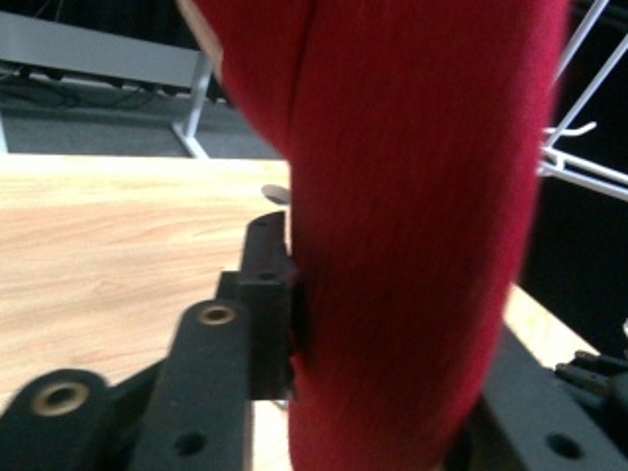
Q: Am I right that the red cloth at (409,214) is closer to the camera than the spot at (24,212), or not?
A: yes
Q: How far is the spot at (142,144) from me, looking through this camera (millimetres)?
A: 1655 millimetres
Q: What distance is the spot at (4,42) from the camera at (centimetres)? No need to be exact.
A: 126 centimetres
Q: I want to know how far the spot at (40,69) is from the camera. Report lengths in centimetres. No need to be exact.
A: 165 centimetres
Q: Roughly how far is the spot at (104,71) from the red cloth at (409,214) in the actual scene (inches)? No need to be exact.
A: 68 inches
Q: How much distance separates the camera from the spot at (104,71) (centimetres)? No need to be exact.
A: 149 centimetres
